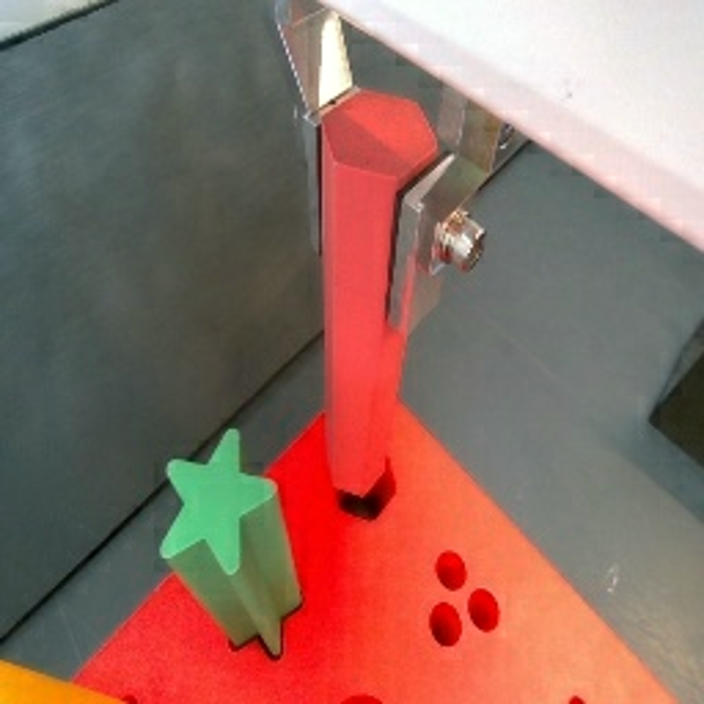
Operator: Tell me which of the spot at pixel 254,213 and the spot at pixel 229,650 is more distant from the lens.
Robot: spot at pixel 254,213
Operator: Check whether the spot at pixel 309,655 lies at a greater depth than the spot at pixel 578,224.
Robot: no
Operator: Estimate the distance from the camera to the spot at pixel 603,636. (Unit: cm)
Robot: 20.3
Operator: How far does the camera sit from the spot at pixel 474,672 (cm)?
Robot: 19.7
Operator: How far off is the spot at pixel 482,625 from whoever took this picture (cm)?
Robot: 22.2
